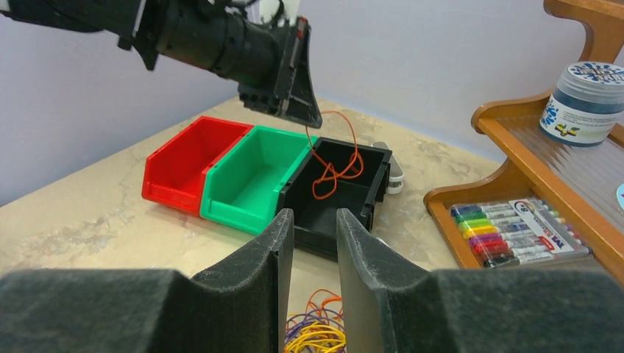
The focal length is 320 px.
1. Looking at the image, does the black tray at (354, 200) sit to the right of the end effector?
Yes.
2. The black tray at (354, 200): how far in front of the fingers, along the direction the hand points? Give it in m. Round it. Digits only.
0.22
